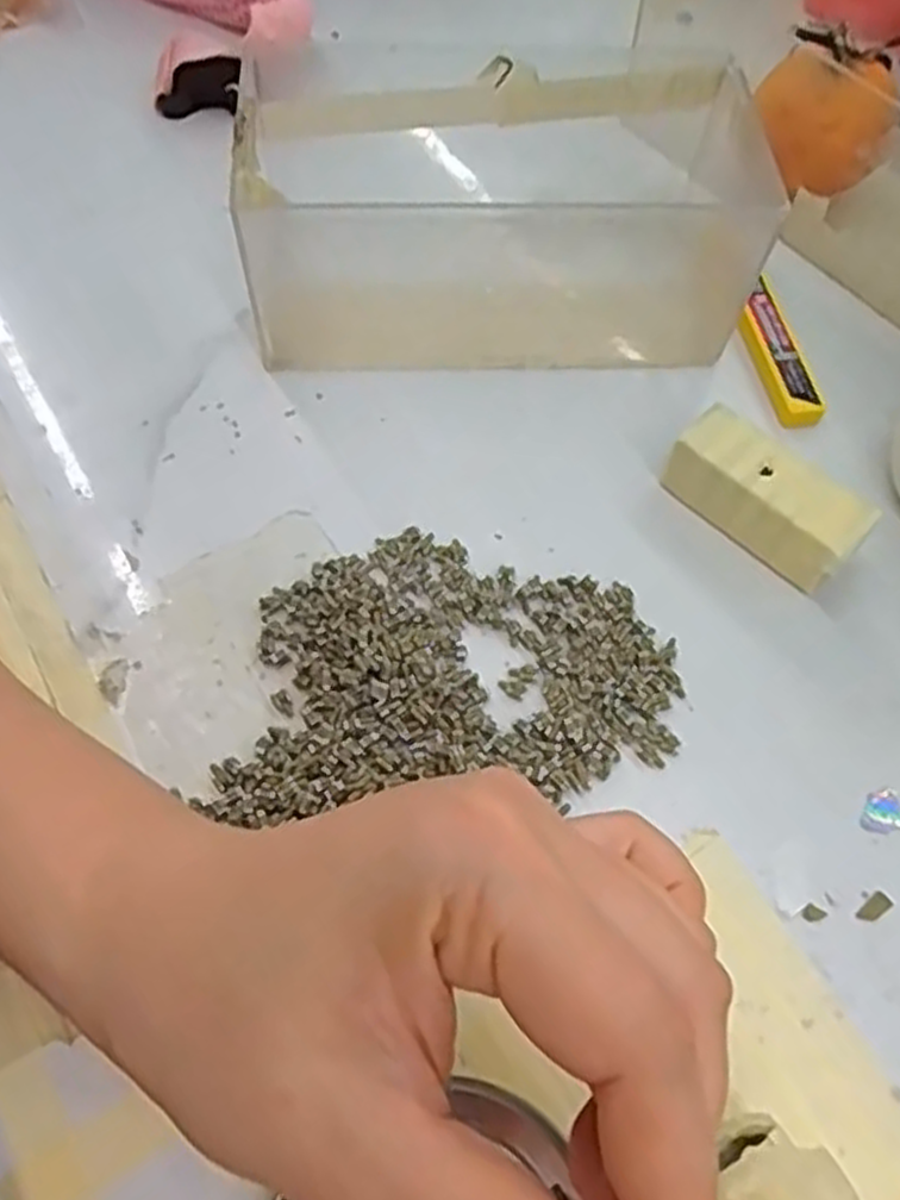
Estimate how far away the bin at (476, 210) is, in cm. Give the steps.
Endpoints: (230, 207), (788, 207)
True size: about 21.0 cm
Apparent size = 788 - 230 = 558 px
Focal length: about 930 px
Depth = focal length * true size / apparent size = 930 * 21.0 / 558 = 35.0 cm
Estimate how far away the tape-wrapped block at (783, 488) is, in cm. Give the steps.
Endpoints: (679, 437), (850, 556)
True size: about 7.0 cm
Apparent size = sqrt((850 - 679)^2 + (556 - 437)^2) = 208 px
Depth = focal length * true size / apparent size = 930 * 7.0 / 208 = 31.3 cm
